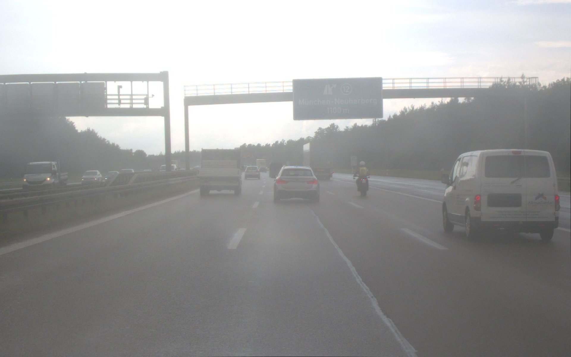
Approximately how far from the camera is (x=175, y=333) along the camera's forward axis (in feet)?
29.8

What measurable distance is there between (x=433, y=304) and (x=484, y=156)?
979cm

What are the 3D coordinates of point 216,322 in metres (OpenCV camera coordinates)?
(-0.64, 1.40, 9.72)

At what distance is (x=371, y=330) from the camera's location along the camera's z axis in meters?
9.17

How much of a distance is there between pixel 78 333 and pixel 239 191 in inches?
1569

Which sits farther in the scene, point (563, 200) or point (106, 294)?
point (563, 200)

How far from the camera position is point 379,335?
353 inches

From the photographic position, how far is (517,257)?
18.4m

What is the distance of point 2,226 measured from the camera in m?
22.0

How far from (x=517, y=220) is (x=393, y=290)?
6848mm

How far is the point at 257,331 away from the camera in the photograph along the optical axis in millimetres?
9030

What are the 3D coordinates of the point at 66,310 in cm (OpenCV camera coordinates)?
(-225, 140, 1057)

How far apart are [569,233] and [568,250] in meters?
0.31

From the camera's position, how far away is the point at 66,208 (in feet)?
96.7

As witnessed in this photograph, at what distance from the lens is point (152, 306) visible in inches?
427

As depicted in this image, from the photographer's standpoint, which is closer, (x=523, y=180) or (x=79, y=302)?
(x=79, y=302)

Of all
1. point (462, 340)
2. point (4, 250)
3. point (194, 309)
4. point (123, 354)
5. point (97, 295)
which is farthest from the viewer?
point (4, 250)

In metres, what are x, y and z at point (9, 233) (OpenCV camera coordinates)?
(-5.65, 1.21, 21.03)

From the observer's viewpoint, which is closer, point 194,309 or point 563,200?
point 194,309

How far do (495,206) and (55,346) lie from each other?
38.3ft

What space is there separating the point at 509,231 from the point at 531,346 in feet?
33.9

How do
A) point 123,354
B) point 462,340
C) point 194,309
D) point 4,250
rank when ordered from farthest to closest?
1. point 4,250
2. point 194,309
3. point 462,340
4. point 123,354

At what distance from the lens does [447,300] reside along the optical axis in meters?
11.3
